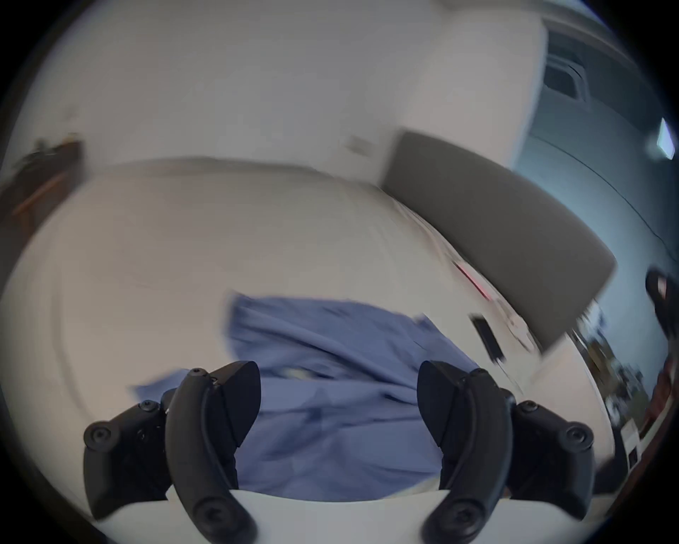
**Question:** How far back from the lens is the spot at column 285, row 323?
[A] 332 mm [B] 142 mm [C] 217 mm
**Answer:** A

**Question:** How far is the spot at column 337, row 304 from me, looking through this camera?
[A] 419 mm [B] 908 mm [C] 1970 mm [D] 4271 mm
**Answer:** A

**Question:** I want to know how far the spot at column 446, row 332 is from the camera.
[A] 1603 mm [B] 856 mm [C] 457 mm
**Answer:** C

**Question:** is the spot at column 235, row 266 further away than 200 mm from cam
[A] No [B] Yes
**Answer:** B

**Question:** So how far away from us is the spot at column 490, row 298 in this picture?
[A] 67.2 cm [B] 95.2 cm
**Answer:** A

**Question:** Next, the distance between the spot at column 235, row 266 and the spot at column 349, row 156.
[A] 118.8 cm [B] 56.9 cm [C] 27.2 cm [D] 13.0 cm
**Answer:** A

